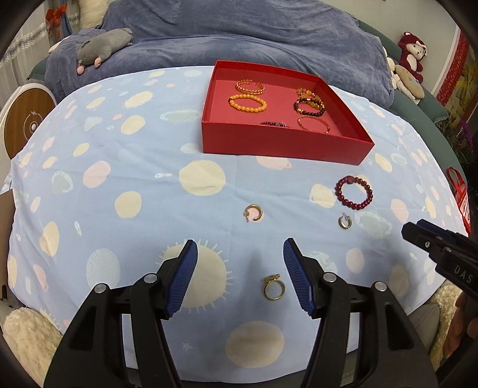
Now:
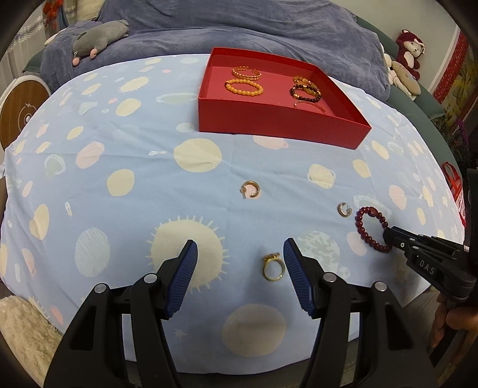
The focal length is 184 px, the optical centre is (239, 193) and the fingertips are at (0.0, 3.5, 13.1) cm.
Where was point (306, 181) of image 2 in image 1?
[308, 201]
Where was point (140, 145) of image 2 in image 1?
[145, 166]
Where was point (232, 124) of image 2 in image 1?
[236, 145]
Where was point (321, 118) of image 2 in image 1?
[325, 138]
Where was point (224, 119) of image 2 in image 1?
[228, 141]
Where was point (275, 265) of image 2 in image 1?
[275, 285]
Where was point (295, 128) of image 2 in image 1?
[299, 148]
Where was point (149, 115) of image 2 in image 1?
[153, 134]
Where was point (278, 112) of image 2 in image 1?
[281, 134]
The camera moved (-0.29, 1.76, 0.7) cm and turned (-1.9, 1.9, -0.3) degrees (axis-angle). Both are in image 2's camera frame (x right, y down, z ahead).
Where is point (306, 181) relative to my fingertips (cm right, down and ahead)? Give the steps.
Same point in image 1: (308, 201)
Lens distortion: too large to triangulate
Depth ≈ 19.7 cm
Right of the camera ≈ 7.5 cm
Down from the camera ≈ -1.4 cm
From the fingertips = (right, down, depth) - fingertips = (7.5, -1.4, 19.7) - (0.0, 3.5, 13.1) = (7.5, -4.9, 6.6) cm
Would the fingertips close on that exact spot? no
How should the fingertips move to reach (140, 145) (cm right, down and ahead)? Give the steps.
Same point in image 1: (145, 166)
Lens distortion: too large to triangulate
Depth ≈ 19.2 cm
Right of the camera ≈ -11.8 cm
Down from the camera ≈ -5.8 cm
From the fingertips = (right, down, depth) - fingertips = (-11.8, -5.8, 19.2) - (0.0, 3.5, 13.1) = (-11.8, -9.3, 6.1) cm
Would the fingertips close on that exact spot? no
